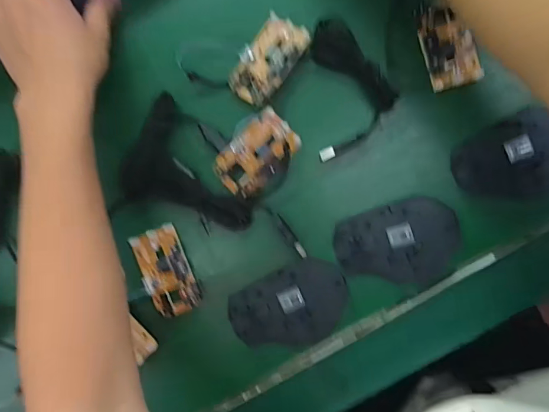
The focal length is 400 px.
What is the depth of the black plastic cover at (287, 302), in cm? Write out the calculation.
Edges: (228, 302), (347, 302)
True size ≈ 11.1 cm
Apparent size = 347 - 228 = 119 px
Depth = focal length · true size / apparent size = 400 · 11.1 / 119 = 37.3 cm
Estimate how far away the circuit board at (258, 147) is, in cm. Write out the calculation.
Edges: (287, 122), (226, 188)
True size ≈ 8.3 cm
Apparent size = √((287 - 226)² + (188 - 122)²) = 90 px
Depth = focal length · true size / apparent size = 400 · 8.3 / 90 = 36.9 cm
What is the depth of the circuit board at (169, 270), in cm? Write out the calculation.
Edges: (146, 230), (182, 314)
True size ≈ 8.6 cm
Apparent size = √((182 - 146)² + (314 - 230)²) = 91 px
Depth = focal length · true size / apparent size = 400 · 8.6 / 91 = 37.8 cm
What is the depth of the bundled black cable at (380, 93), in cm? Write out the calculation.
Edges: (329, 18), (342, 154)
True size ≈ 12.5 cm
Apparent size = √((342 - 329)² + (154 - 18)²) = 137 px
Depth = focal length · true size / apparent size = 400 · 12.5 / 137 = 36.5 cm
